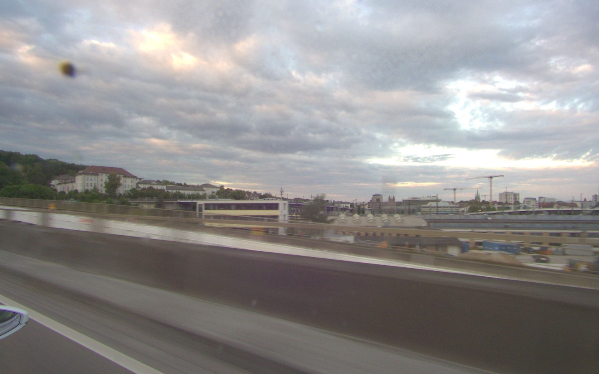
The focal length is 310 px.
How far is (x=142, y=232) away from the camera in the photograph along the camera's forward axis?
16261mm

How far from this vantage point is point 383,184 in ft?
48.8

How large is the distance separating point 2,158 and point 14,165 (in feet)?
1.10

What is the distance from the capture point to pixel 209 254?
45.4ft

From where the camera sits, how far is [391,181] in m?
14.7

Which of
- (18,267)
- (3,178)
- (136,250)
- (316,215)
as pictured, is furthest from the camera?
(316,215)

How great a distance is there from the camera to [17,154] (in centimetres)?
970

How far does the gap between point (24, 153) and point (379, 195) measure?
13.6 meters

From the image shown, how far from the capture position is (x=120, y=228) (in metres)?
17.3

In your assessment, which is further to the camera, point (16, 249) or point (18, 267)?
point (16, 249)

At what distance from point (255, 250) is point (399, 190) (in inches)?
287

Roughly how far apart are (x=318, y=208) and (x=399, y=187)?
164 feet

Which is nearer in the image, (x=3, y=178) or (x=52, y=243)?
(x=52, y=243)

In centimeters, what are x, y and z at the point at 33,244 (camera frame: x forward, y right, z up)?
(686, -597, -112)

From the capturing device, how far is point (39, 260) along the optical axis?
634cm

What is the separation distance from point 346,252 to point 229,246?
5839 millimetres

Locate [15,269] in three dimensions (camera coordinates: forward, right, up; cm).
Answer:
(560, -521, -135)

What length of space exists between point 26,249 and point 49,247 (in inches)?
45.8

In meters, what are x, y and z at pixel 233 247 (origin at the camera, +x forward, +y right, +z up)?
(13.12, -2.86, -2.28)

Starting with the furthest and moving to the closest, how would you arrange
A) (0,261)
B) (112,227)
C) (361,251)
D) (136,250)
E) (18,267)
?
(112,227) → (361,251) → (0,261) → (18,267) → (136,250)

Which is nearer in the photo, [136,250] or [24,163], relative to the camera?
[136,250]

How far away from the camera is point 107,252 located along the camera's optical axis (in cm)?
522

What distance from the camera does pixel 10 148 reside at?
9622 millimetres
